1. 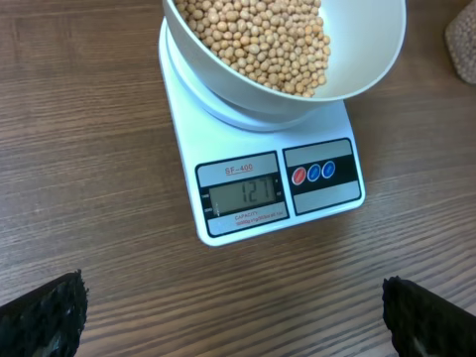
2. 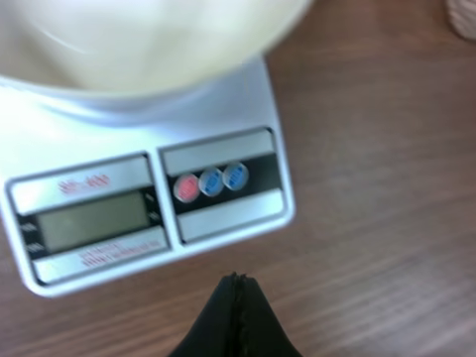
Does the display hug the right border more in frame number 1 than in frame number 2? yes
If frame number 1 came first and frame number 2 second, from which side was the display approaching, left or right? right
